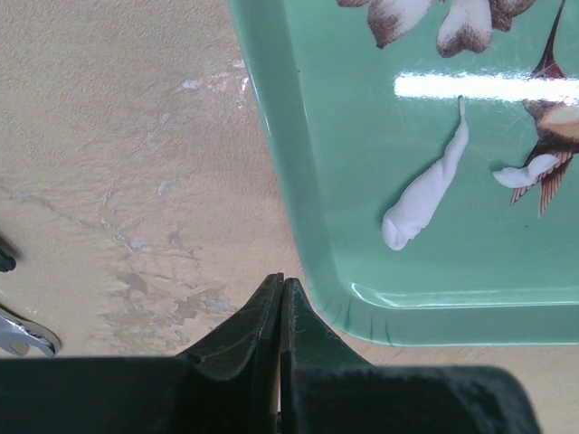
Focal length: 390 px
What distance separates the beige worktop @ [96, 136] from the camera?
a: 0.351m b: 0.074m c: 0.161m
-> c
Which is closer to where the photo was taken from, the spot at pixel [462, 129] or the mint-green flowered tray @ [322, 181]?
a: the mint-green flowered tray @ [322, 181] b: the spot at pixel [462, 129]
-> b
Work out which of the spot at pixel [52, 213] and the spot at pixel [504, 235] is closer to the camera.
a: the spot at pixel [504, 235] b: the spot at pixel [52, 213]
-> a
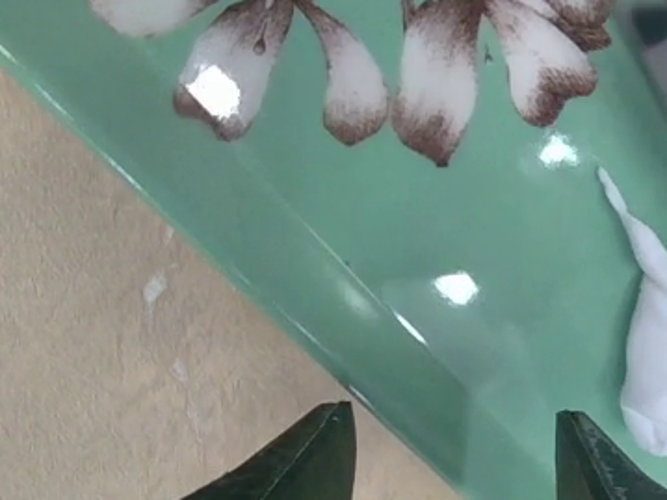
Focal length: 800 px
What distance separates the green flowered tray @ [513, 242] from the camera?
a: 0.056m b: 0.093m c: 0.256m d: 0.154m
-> d
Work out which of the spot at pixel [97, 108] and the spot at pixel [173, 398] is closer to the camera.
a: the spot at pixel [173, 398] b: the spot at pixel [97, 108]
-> b
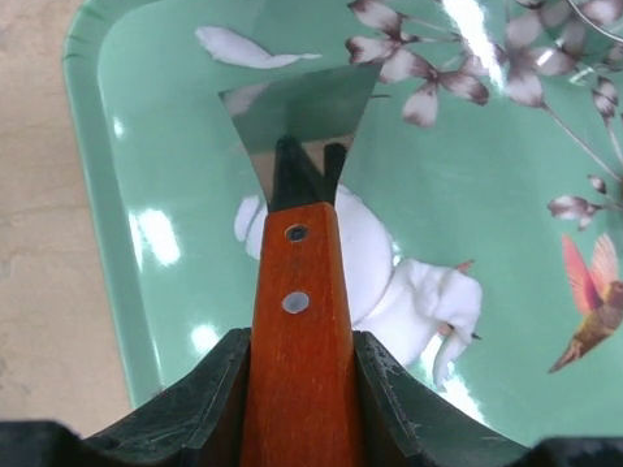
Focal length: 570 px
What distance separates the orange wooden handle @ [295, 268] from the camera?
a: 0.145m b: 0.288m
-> a
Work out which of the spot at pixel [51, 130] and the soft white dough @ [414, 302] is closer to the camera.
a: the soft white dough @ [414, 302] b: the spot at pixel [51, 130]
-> a
